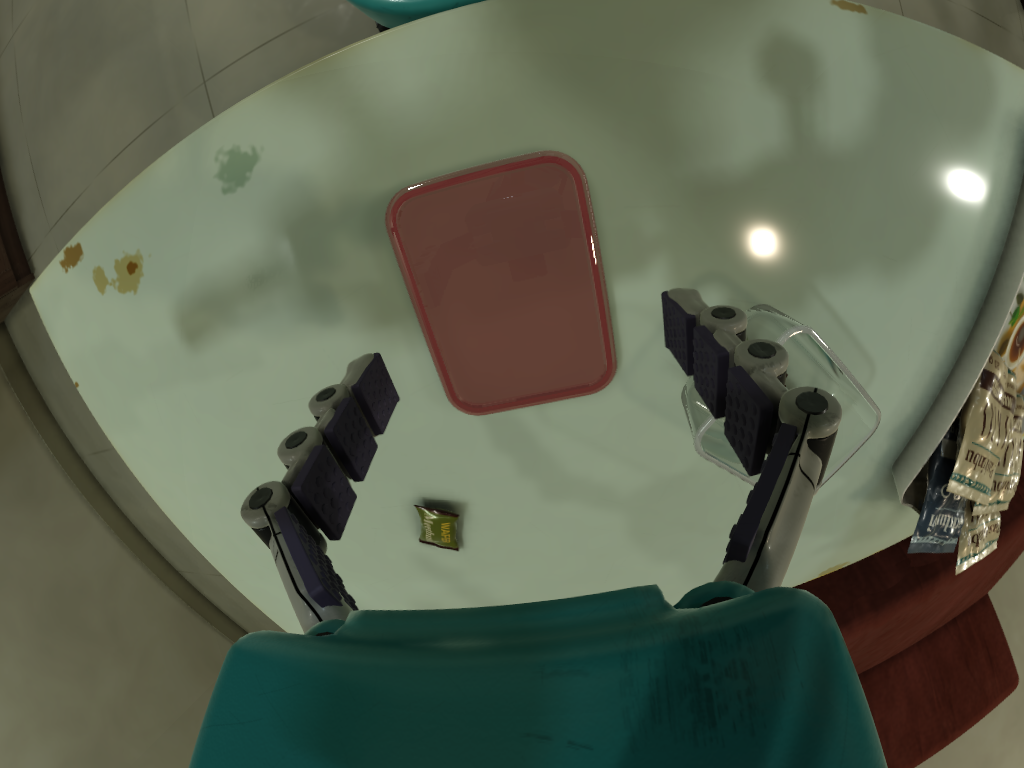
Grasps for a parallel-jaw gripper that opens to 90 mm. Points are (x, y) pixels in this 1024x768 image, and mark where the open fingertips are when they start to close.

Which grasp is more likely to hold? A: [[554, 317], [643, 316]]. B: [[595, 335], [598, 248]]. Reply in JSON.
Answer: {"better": "A", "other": "too_narrow"}

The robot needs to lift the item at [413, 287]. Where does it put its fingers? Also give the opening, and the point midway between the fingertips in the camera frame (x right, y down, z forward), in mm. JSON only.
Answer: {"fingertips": [[537, 296], [649, 289]], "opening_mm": 56, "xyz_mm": [40, -45, 200]}

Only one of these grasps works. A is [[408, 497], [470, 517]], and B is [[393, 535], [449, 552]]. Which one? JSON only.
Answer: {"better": "A", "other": "slips"}

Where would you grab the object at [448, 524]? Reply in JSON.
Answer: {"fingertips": [[396, 516], [482, 527]]}

